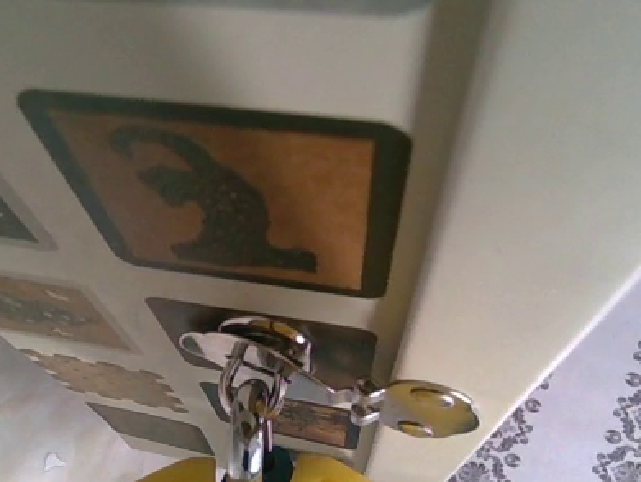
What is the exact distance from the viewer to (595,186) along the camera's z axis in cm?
4.7

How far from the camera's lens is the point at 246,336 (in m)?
0.08

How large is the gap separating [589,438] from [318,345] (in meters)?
0.67

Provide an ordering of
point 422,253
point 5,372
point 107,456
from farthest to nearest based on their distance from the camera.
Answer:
1. point 107,456
2. point 5,372
3. point 422,253

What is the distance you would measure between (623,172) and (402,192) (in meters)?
0.01

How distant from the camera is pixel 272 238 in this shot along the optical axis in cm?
6.1

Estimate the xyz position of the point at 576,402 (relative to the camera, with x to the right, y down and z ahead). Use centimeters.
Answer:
(25.5, 16.3, 67.6)

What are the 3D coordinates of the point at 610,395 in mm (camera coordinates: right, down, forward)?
(287, 155, 672)

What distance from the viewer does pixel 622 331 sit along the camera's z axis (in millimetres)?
680

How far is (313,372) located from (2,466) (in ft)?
0.51

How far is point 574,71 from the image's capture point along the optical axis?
39 mm

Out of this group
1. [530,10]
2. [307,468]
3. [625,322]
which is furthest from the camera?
[625,322]

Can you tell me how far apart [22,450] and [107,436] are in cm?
6.4

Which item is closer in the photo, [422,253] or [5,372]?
[422,253]

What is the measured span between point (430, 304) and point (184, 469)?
0.04 m

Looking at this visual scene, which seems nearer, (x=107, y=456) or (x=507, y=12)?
(x=507, y=12)

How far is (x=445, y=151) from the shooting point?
4.7 cm

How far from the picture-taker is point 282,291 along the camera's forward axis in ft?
0.23

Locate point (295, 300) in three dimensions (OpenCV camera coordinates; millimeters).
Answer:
(-3, 7, 70)

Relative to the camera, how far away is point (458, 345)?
0.07 meters

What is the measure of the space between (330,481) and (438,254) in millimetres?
41

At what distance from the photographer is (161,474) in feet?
0.27

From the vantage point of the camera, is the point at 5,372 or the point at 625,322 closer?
the point at 5,372
